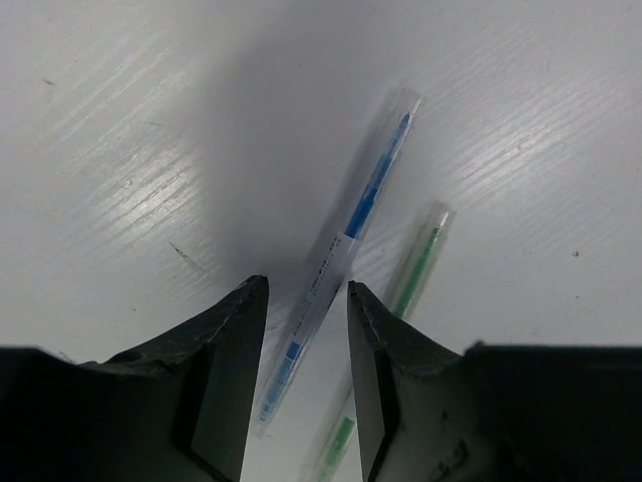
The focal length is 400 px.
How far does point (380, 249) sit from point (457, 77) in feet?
0.219

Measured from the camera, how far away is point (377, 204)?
0.147 meters

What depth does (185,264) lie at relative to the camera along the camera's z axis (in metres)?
0.145

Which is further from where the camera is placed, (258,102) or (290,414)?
(290,414)

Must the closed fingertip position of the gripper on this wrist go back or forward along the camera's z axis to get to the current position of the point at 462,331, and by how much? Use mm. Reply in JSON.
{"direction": "forward", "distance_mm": 26}

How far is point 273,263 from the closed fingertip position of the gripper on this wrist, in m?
0.015

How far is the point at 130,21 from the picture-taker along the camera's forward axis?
0.377ft

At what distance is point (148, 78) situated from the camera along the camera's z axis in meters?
0.121

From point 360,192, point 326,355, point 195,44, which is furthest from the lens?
point 326,355

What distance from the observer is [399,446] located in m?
0.063

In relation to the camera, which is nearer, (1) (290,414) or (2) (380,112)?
(2) (380,112)

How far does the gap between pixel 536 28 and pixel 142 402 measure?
0.157m

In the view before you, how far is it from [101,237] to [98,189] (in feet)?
0.056

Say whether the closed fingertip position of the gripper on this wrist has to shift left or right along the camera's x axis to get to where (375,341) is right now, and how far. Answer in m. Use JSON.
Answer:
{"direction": "right", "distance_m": 0.018}

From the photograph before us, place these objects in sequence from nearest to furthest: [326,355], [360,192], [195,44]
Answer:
[195,44]
[360,192]
[326,355]

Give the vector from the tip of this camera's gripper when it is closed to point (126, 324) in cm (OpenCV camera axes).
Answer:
(-6.8, 1.4, 0.1)

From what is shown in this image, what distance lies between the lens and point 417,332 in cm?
9.4

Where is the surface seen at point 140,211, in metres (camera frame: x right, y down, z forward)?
(-0.062, -0.012, 0.135)

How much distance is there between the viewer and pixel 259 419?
17.6cm

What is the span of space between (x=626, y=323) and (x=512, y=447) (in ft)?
0.686

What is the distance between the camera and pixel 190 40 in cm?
11.9

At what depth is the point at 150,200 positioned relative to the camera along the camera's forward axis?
134 millimetres

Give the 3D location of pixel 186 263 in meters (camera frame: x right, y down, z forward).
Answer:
(-0.050, 0.007, 0.145)

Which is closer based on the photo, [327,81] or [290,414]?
[327,81]

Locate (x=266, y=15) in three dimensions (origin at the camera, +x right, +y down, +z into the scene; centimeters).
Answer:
(-1.7, -7.0, 11.9)

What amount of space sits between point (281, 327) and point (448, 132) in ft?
0.323
